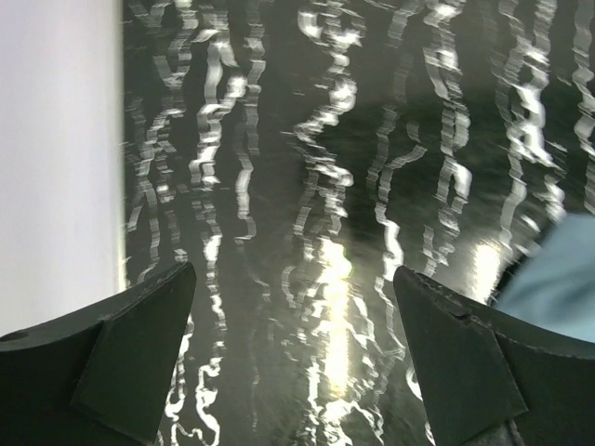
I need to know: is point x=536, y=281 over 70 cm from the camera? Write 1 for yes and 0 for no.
0
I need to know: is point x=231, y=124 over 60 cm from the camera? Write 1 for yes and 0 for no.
0
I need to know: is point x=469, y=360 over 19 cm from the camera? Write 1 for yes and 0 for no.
0
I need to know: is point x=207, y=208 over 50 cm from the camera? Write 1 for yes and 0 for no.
0
